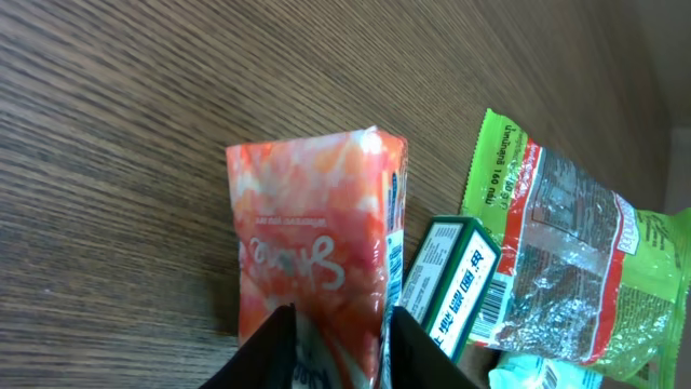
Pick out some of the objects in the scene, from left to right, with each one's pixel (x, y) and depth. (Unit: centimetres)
- green white box: [452, 269], 15.9 cm
- green snack bag: [591, 279], 20.8 cm

